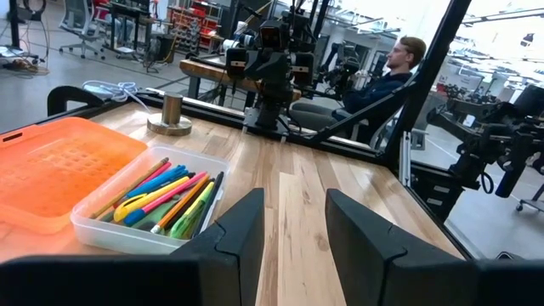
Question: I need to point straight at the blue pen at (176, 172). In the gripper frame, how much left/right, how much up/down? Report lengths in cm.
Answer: 16.3 to the left / 11.7 down

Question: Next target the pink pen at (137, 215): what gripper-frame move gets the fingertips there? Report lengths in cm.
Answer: 16.7 to the left / 11.6 down / 17.3 forward

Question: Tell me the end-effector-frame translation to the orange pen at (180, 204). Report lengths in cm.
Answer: 13.3 to the left / 12.8 down / 21.9 forward

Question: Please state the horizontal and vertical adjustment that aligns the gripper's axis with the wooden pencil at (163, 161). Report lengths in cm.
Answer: 19.1 to the left / 10.8 down

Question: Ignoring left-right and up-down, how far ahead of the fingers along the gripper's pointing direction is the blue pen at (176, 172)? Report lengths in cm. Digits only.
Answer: 29.7

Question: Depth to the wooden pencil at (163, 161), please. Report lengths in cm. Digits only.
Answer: 44.8

